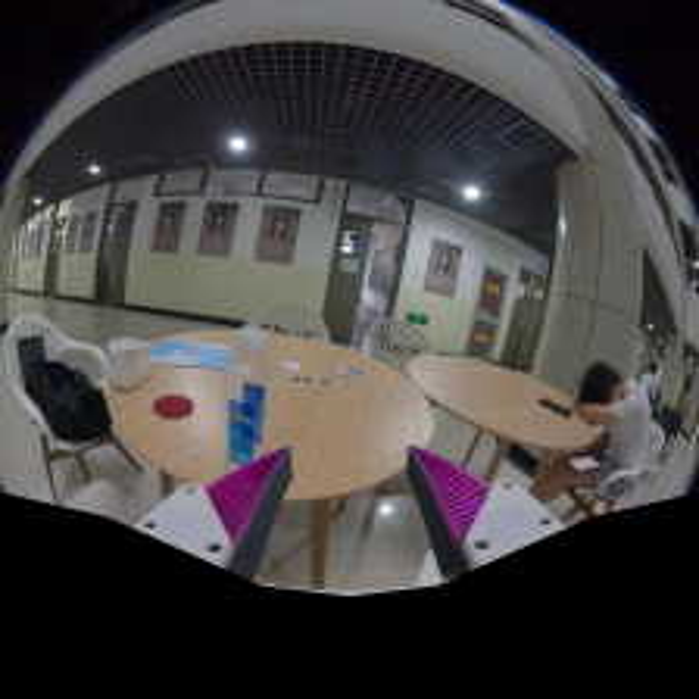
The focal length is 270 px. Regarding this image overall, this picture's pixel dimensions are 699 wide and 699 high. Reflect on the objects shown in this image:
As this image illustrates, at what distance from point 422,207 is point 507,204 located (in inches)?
57.40

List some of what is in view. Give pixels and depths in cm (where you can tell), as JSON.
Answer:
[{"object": "round wooden table", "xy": [329, 400], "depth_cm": 64.8}, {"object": "person", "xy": [603, 422]}, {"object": "dark bag", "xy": [63, 394]}, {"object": "clear plastic bottle", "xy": [241, 422]}]

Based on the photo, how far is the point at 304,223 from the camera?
3924 millimetres

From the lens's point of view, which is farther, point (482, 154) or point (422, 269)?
point (422, 269)

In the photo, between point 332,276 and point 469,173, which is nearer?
point 469,173

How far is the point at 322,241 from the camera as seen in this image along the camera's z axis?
403.2 cm

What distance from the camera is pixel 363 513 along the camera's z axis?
115.8cm

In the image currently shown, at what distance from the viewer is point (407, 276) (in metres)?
4.266

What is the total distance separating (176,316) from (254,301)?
1520 millimetres

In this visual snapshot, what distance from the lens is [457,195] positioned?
3.269m

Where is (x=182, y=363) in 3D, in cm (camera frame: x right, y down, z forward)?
(-46.3, 4.2, 65.4)

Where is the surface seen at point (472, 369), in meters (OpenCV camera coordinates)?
(0.592, 0.103, 1.224)

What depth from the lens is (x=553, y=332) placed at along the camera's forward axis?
170.7 cm

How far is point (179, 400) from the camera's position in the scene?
47.7 cm

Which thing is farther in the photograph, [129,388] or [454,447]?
[454,447]

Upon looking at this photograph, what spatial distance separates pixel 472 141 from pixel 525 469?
9.490 ft

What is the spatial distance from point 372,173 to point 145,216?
4.160 meters

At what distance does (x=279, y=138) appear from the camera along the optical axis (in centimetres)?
245.2
